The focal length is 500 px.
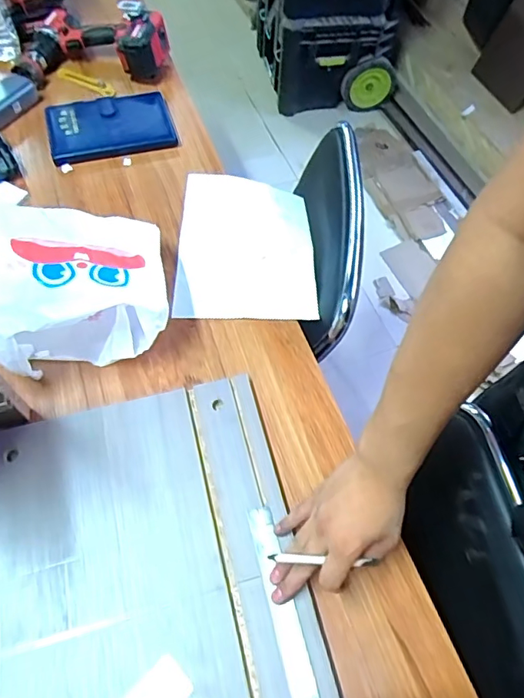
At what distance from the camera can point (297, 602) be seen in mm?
526

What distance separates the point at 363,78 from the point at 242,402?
5.798ft

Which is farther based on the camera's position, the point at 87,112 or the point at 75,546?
the point at 87,112

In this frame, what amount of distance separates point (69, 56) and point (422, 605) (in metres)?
1.08

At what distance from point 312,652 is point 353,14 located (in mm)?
1916

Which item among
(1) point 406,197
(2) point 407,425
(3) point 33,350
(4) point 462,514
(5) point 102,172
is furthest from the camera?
(1) point 406,197

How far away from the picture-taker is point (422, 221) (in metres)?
1.72

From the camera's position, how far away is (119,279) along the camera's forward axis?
1.963 ft

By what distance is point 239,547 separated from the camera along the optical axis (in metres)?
0.55

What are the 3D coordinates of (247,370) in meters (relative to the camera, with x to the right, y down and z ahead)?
(-0.019, 0.027, 0.670)

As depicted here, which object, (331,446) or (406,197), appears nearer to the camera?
(331,446)

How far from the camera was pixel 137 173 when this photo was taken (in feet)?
2.74

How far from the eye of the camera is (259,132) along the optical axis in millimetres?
1893

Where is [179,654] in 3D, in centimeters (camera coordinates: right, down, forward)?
(-7.9, 29.4, 50.3)

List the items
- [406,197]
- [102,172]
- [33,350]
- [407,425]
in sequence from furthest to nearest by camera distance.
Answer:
[406,197], [102,172], [33,350], [407,425]

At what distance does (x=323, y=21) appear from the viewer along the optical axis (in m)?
1.68

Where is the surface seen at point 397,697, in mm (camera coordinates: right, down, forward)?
(132, 337, 500)

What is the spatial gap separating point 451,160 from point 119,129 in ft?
4.90

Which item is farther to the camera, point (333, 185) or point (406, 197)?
point (406, 197)

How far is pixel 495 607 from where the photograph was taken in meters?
0.54

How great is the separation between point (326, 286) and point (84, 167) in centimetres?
45.9

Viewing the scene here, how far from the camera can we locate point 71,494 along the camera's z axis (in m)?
0.57

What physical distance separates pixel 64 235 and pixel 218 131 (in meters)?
1.39
